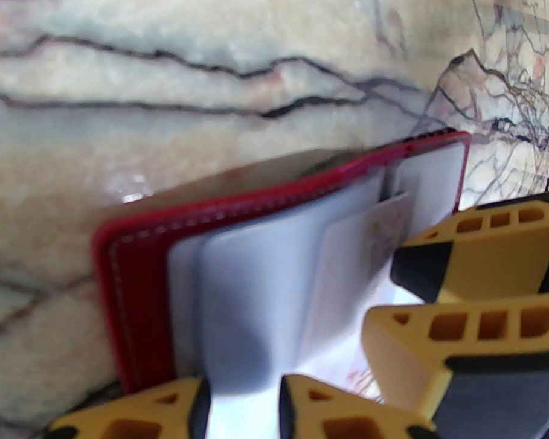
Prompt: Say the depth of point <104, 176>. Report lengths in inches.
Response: 2.4in.

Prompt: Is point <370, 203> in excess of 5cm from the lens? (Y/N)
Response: Y.

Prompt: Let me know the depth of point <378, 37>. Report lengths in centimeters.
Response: 9.9cm.

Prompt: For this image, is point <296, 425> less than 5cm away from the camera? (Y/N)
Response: N.

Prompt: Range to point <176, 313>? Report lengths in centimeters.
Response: 7.7cm.

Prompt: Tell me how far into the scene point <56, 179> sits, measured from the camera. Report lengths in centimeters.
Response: 5.6cm.

